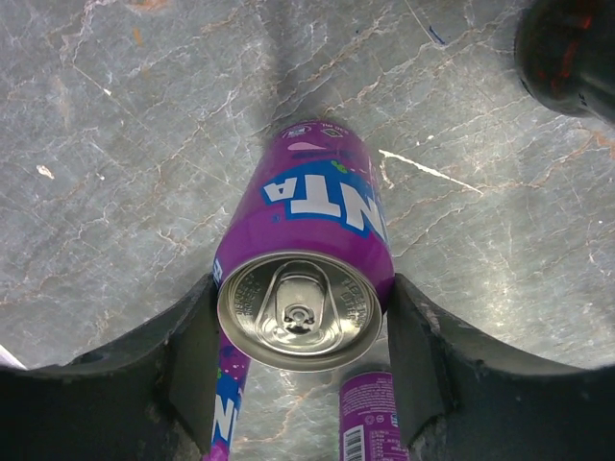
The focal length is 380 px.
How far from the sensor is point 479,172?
211 mm

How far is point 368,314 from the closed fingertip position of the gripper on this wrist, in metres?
0.04

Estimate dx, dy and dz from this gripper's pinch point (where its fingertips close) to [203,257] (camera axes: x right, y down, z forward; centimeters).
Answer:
(-7.2, 0.0, 10.5)

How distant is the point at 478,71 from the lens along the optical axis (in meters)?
0.18

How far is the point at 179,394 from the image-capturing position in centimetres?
7.9

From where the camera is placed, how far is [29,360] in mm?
329

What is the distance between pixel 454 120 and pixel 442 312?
0.13 meters

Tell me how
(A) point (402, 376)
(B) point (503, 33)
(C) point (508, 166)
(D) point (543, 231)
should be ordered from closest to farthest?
(A) point (402, 376)
(B) point (503, 33)
(C) point (508, 166)
(D) point (543, 231)

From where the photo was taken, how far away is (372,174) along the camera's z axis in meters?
0.18

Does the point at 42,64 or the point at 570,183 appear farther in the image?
the point at 570,183

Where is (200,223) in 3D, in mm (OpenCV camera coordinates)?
(-72, -4, 240)

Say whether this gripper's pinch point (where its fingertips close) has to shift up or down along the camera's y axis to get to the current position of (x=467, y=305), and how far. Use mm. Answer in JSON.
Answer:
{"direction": "down", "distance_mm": 35}

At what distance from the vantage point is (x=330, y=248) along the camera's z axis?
10.9 cm

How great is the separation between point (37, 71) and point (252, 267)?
0.574ft

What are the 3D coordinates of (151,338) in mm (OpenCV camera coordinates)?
(-37, 25, 85)

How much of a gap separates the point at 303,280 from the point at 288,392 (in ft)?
0.83

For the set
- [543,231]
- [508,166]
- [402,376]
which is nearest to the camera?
[402,376]

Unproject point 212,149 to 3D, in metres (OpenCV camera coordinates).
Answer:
(-0.057, -0.046, 0.212)

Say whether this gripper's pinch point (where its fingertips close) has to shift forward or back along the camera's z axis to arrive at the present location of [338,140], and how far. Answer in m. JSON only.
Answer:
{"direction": "forward", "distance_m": 0.022}

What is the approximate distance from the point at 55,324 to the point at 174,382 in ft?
0.95

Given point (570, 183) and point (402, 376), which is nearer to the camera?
point (402, 376)

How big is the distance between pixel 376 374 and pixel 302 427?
0.12 metres

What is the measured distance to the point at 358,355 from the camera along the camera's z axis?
13.1cm

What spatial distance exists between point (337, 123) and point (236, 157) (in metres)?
0.06

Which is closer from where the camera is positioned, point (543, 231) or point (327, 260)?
point (327, 260)

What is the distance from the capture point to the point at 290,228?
0.368 feet

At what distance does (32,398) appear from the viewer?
0.140 ft
